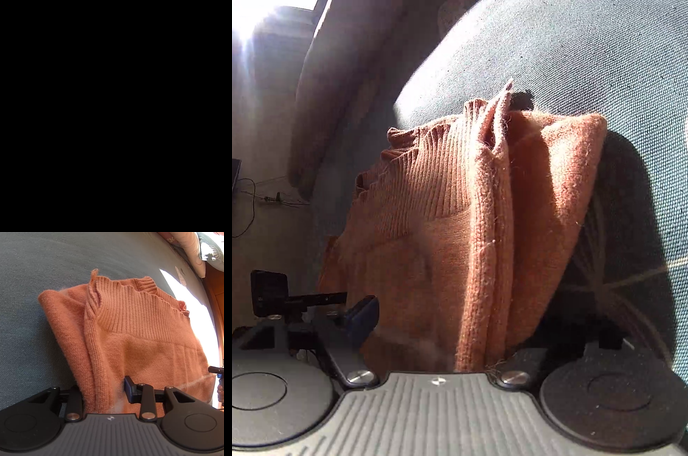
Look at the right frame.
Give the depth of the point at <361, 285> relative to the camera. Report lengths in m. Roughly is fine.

0.29 m.

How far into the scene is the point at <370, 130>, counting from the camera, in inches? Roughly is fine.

18 in.

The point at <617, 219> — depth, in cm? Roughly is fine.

10 cm.

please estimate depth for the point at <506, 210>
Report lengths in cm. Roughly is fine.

10 cm.

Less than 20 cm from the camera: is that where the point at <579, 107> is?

Yes.

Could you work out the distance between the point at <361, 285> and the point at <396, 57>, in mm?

417 mm.

